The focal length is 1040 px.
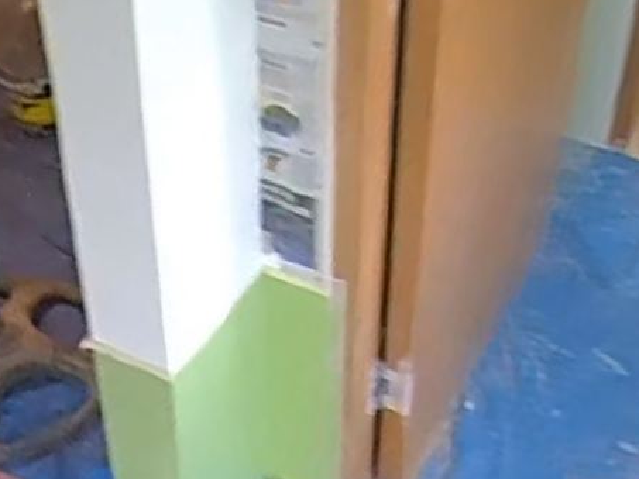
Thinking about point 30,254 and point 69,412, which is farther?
point 30,254

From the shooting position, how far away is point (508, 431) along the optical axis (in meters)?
1.88

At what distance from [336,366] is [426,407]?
228mm

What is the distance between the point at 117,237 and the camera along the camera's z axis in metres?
1.23

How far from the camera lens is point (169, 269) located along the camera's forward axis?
1.43 metres

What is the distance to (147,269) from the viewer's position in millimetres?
1271

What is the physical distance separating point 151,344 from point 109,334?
0.06m

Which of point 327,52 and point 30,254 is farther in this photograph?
point 30,254

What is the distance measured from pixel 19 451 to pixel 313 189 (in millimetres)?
809

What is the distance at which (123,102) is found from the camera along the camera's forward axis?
43.53 inches

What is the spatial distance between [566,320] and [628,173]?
44.4 centimetres

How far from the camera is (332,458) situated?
168.5 cm

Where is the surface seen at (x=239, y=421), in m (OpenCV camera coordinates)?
(-0.123, 0.277, 1.601)

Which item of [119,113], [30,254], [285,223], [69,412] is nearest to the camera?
[119,113]

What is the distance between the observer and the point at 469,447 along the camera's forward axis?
1.85 meters

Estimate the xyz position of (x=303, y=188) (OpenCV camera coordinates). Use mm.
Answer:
(-20, -67, 1350)

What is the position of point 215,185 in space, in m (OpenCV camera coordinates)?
(-0.136, -0.071, 1.353)

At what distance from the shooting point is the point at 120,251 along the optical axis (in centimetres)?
124.8

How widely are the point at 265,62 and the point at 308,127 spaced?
0.341 feet

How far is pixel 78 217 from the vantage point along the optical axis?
4.007 feet

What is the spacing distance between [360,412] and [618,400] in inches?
20.82

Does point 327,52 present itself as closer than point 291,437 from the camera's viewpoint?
Yes

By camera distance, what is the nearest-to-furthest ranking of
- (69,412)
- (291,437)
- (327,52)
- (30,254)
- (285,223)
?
(327,52)
(285,223)
(291,437)
(69,412)
(30,254)
